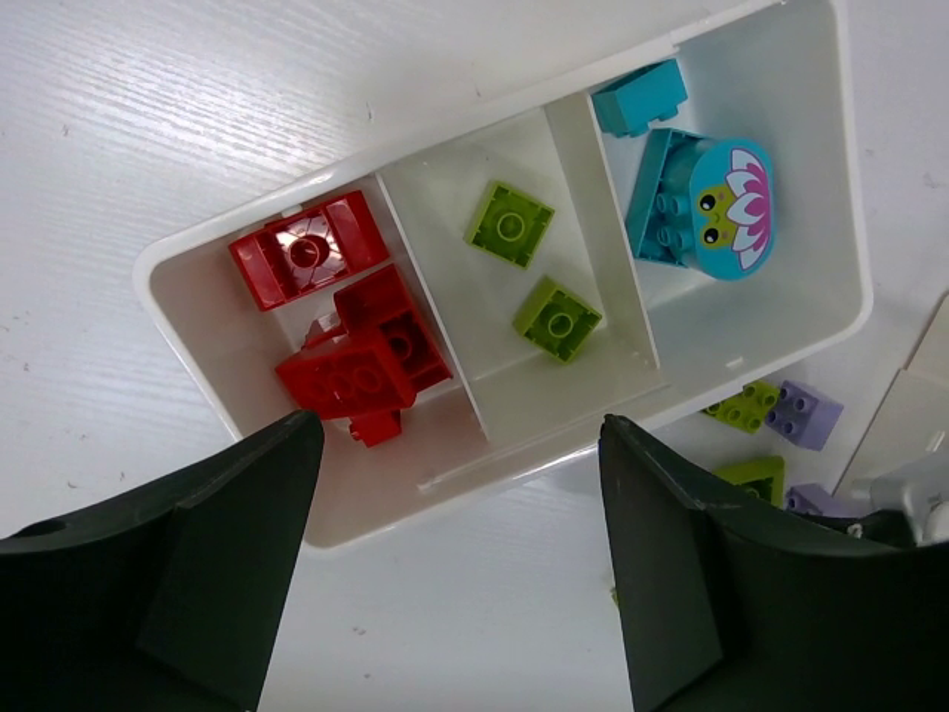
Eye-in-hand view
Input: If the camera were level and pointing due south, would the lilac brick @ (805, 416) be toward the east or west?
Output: west
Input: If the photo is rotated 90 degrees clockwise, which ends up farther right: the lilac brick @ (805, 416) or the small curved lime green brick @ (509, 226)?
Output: the small curved lime green brick
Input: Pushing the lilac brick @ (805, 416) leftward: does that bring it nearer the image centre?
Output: yes
